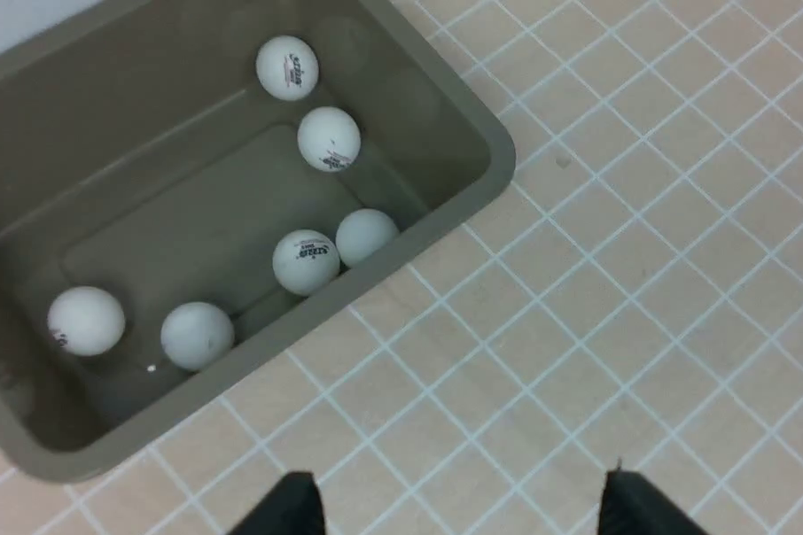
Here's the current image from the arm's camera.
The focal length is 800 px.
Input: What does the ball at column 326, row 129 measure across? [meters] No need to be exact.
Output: Probably around 0.04 m.
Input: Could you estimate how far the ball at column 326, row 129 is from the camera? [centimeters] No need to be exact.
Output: I'd estimate 50 cm.
